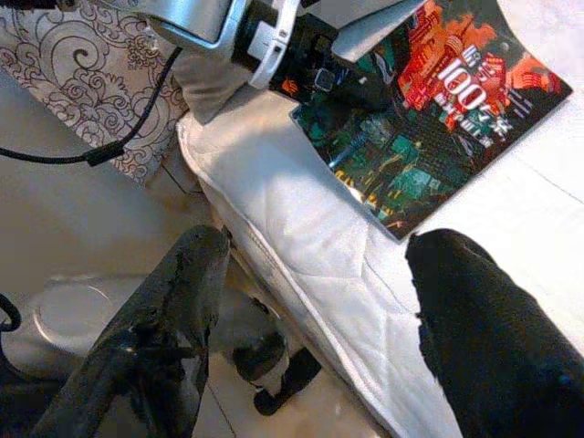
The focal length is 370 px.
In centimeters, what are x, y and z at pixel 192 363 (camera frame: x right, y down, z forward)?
(-1.8, 2.7, 6.8)

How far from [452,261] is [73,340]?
0.331 metres

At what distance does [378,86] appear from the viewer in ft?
0.995

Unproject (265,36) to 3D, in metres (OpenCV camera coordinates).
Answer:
(-0.017, -0.123, 0.247)

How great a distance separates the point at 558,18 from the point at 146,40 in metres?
0.434

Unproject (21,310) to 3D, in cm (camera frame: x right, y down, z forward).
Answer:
(-23.2, 8.0, 31.6)

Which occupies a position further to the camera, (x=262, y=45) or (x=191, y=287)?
(x=262, y=45)

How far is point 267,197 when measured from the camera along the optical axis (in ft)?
1.206

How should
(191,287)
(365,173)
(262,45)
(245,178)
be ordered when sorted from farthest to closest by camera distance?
1. (245,178)
2. (365,173)
3. (262,45)
4. (191,287)

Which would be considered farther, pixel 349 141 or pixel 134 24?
pixel 134 24

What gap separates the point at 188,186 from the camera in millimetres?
585

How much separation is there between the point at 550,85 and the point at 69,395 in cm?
37.4

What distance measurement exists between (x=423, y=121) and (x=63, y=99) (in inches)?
15.66

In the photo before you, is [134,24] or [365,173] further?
[134,24]

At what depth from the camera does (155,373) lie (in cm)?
6.1

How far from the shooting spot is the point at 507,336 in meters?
0.062

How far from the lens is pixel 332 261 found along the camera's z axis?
12.35 inches

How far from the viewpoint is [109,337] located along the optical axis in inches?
2.42

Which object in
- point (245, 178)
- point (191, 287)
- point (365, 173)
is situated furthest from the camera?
point (245, 178)

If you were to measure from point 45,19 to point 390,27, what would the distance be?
0.369m

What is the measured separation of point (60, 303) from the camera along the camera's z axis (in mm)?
326

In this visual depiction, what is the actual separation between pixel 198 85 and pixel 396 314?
12.55 inches

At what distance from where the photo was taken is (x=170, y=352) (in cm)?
6.3
